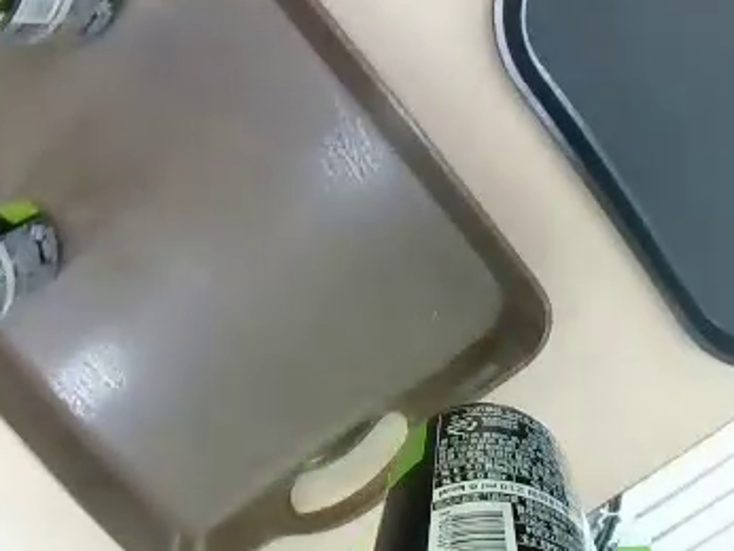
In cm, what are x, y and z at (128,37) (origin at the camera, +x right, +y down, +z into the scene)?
(-12.3, -12.3, 37.0)

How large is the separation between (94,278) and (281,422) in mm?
131

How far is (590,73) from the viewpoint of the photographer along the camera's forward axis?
1.170 ft

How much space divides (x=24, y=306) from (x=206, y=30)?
0.19 meters

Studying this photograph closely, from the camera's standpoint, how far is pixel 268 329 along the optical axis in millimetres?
406

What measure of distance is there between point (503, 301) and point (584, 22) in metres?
0.15

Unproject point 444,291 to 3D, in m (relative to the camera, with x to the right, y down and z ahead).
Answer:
(0.039, 0.008, 0.390)

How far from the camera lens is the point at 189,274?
402mm

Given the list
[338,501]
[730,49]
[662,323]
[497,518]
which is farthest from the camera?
[338,501]

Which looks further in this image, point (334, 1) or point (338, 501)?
point (338, 501)

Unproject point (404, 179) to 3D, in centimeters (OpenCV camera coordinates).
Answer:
(1.8, -4.8, 37.7)

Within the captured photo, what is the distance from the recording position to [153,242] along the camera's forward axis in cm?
39.9

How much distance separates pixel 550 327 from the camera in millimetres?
373

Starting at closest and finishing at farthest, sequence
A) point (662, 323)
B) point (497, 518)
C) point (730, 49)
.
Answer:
point (497, 518)
point (730, 49)
point (662, 323)

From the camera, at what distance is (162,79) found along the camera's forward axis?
0.38 meters

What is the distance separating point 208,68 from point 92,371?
7.20 inches

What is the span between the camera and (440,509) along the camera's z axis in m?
0.14

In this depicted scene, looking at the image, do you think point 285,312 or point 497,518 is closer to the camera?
point 497,518

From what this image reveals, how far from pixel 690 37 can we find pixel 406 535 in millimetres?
311

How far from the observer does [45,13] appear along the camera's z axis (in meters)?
0.30

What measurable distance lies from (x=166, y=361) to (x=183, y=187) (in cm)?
9.8

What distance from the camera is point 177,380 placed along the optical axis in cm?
41.9

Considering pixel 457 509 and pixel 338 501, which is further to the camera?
pixel 338 501
